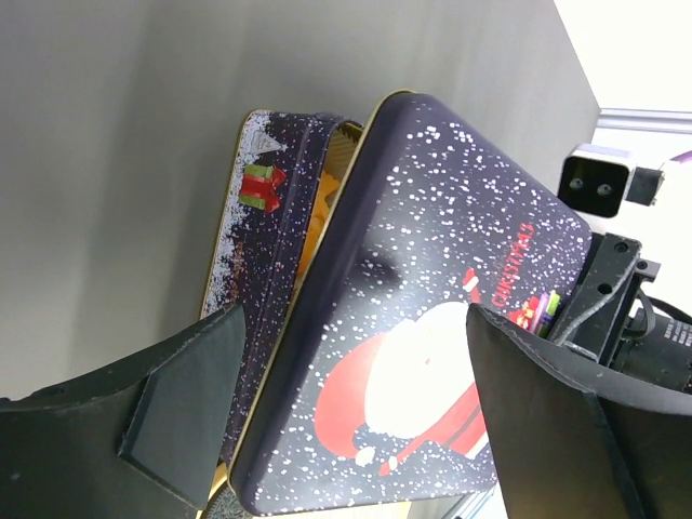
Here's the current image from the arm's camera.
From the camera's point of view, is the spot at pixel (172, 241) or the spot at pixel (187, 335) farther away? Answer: Looks like the spot at pixel (172, 241).
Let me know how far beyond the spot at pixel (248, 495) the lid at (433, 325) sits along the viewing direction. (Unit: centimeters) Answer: Around 2.7 cm deeper.
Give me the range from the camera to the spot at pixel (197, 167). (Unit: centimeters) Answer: The camera is 19.3 cm from the spot at pixel (197, 167).
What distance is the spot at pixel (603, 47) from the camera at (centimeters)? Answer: The depth is 53.5 cm.
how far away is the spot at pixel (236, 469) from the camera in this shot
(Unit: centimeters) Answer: Maybe 14.9 cm.
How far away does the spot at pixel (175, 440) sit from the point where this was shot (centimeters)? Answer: 9.4 cm from the camera.
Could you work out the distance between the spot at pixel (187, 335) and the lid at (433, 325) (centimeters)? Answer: Straight line: 9.8 cm.
